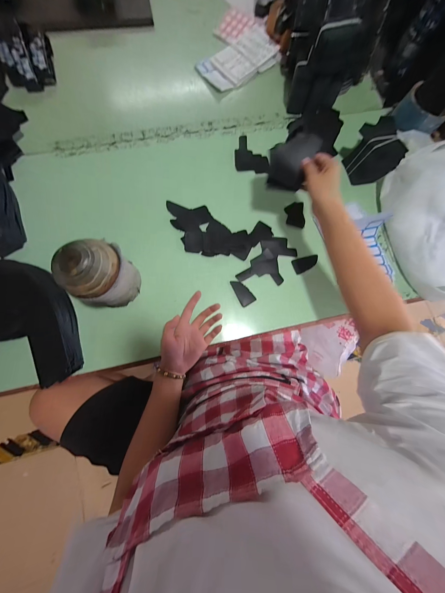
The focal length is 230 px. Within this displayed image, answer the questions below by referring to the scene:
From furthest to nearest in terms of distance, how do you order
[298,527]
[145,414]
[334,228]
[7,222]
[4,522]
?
[4,522], [7,222], [145,414], [334,228], [298,527]

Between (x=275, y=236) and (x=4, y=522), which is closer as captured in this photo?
(x=275, y=236)

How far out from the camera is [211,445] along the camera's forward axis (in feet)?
0.872

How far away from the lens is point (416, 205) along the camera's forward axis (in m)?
0.492

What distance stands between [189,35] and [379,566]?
1.041 metres

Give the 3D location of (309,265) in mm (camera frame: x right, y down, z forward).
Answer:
(206, -73, 538)

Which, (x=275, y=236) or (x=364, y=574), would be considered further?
(x=275, y=236)

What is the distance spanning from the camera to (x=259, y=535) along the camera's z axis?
0.174 meters

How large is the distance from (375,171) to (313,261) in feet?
0.861

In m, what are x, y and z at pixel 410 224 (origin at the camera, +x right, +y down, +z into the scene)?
(0.420, -0.161, 0.509)

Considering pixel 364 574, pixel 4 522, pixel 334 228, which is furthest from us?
pixel 4 522

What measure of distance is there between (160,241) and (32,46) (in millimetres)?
559

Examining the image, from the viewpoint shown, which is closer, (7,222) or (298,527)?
(298,527)

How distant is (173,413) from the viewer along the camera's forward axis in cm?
43.1

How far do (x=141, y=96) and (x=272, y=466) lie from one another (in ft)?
2.674

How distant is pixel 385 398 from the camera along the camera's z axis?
24.3cm

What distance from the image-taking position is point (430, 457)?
0.576 ft

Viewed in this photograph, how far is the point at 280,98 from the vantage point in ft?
2.029

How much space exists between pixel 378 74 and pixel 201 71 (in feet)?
1.724

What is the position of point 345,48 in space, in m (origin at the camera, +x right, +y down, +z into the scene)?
(0.260, -0.527, 0.483)

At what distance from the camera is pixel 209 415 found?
0.366 meters

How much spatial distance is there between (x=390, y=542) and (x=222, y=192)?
1.998ft

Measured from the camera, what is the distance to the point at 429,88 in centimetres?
59.4
